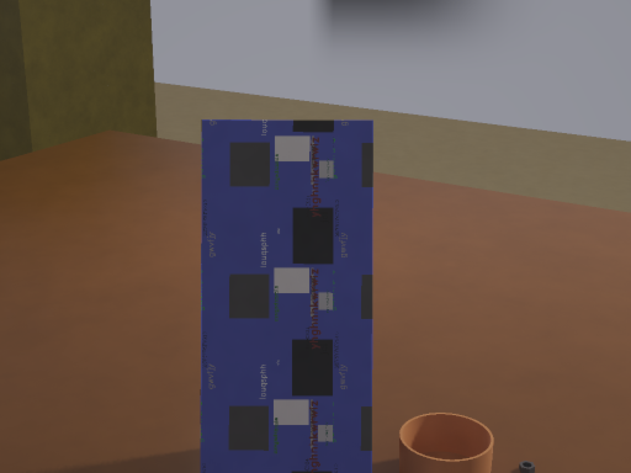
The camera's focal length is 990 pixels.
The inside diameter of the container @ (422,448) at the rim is 0.060 m.
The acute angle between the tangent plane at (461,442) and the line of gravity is 2°.
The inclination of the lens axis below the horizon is 19°.
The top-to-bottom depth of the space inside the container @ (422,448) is 0.030 m.
